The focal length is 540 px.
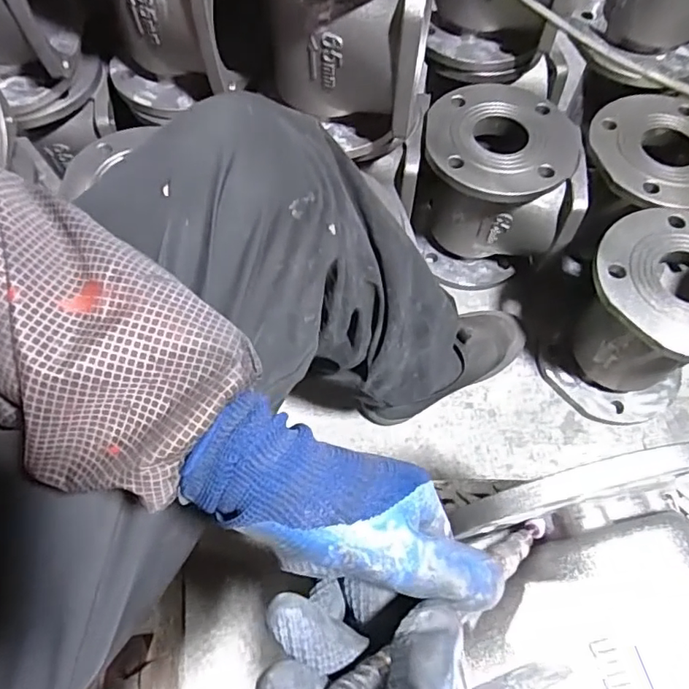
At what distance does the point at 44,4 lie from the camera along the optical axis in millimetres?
667

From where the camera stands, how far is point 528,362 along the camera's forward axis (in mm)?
716

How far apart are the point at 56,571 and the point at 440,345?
0.39 m

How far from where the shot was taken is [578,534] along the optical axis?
0.29 meters

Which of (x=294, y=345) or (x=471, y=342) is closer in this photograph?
(x=294, y=345)

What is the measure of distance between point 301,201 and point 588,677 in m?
0.28

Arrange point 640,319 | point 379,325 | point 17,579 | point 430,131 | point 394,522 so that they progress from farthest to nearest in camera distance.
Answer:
point 430,131 → point 640,319 → point 379,325 → point 17,579 → point 394,522

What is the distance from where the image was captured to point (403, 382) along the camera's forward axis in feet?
1.71

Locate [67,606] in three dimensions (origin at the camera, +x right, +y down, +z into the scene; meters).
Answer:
(-0.141, 0.134, 0.277)

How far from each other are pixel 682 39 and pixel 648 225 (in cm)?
26.4

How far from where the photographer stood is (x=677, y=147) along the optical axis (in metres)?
0.65

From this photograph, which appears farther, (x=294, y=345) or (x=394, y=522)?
(x=294, y=345)

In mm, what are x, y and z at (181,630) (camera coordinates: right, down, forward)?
(-176, 308, 585)

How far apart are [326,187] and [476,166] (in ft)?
1.16

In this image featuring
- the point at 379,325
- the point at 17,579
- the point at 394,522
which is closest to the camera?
the point at 394,522

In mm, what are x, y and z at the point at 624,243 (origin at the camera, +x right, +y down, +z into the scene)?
(291, -105, 566)

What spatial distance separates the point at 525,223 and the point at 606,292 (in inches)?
6.48

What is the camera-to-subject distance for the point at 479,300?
770 millimetres

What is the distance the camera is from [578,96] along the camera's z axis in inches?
30.19

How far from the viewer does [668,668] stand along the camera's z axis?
0.851 feet

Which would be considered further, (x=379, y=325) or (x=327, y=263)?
(x=379, y=325)

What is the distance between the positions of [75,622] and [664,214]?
0.63 m

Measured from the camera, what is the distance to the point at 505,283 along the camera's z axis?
0.77 m
